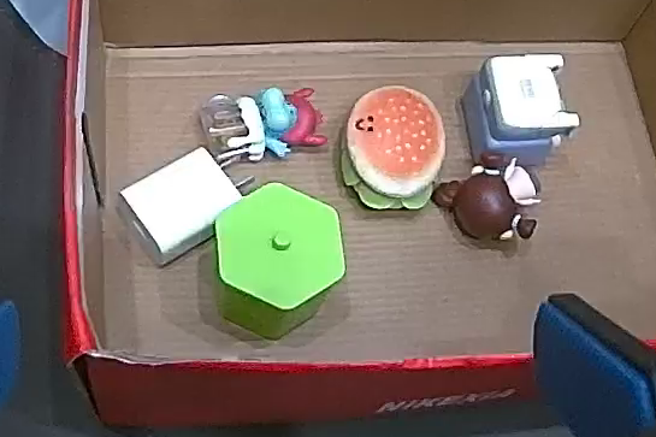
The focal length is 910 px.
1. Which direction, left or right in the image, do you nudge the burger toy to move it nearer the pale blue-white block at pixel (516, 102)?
right
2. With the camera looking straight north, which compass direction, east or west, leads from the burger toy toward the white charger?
west
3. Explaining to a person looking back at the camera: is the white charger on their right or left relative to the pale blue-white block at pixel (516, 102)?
right
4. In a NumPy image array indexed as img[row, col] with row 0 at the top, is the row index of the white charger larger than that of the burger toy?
yes
